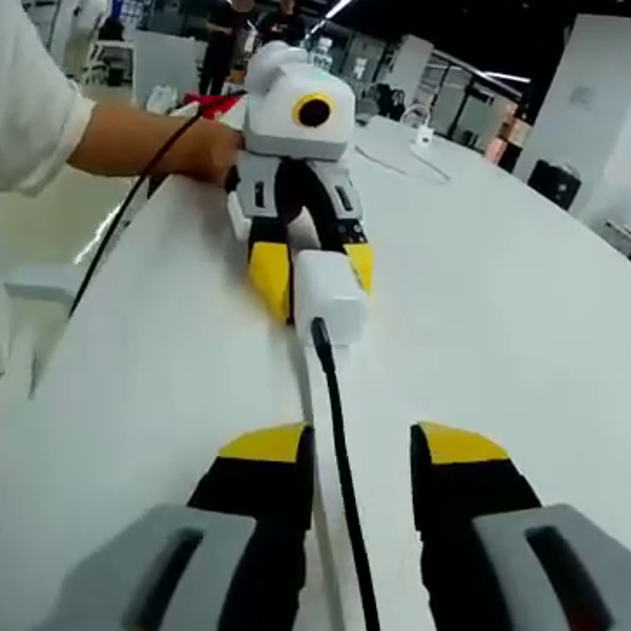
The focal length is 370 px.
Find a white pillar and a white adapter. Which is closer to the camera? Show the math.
White pillar: pixel (621, 104), depth ≈ 215.2 cm
White adapter: pixel (331, 295), depth ≈ 18.7 cm
Depths: 18.7 < 215.2
Answer: white adapter
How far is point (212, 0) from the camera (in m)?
4.51
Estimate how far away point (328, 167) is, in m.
0.29
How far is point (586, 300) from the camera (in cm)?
43.9
